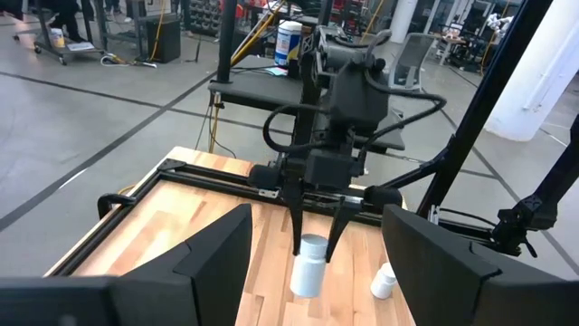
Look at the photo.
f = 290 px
lens-to-bottle @ <308, 271> distance (centimeters) = 35.4
the bottle @ <308, 271> span (centimeters) = 7.7
the bottle @ <308, 271> span across (centimeters) = 3.6
